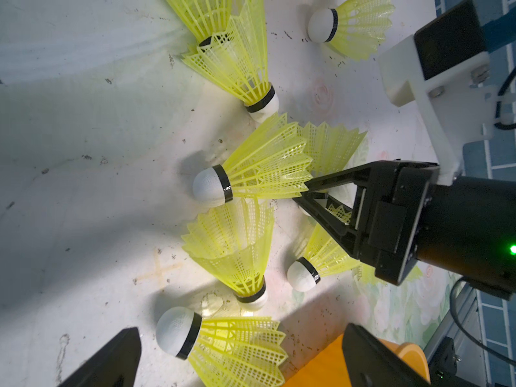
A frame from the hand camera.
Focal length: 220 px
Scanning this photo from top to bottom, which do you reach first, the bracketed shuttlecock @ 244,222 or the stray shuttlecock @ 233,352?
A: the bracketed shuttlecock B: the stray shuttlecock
A
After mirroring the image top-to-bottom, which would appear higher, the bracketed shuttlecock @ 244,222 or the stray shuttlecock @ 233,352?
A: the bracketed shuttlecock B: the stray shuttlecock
B
